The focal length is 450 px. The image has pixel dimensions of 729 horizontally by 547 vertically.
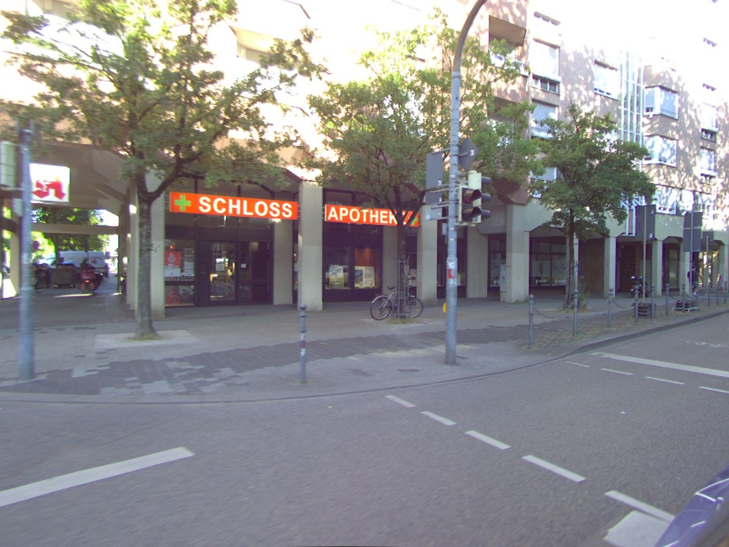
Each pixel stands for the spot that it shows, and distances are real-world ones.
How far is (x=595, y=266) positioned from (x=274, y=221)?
19.8 metres

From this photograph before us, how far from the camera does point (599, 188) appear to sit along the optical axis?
1582 centimetres

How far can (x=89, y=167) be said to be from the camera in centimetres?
1540

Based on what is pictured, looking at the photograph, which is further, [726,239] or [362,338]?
[726,239]

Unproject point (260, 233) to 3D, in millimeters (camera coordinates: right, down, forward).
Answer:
(-3908, -1442, 16821)

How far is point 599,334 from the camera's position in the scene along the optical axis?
34.7 ft

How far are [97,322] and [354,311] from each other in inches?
287

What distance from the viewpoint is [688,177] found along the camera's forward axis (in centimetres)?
2749

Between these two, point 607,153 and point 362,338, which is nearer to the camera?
point 362,338

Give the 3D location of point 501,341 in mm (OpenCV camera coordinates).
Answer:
(2885, 1385, 9681)

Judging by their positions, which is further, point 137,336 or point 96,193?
point 96,193

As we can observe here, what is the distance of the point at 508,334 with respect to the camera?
1032 centimetres

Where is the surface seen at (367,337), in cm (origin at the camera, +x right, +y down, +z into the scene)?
(5, 134, 989)

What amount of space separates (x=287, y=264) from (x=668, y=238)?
24636mm

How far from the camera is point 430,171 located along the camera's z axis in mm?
8276

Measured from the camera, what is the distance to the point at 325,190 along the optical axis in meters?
18.1

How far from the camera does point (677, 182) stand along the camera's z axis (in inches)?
1058

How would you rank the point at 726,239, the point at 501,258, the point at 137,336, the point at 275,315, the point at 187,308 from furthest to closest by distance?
the point at 726,239, the point at 501,258, the point at 187,308, the point at 275,315, the point at 137,336

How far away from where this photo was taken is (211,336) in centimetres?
944

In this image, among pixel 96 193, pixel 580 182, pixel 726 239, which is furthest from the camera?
pixel 726 239

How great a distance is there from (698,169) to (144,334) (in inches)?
1255

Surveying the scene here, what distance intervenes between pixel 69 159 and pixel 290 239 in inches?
304

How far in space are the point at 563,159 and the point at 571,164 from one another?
0.66m
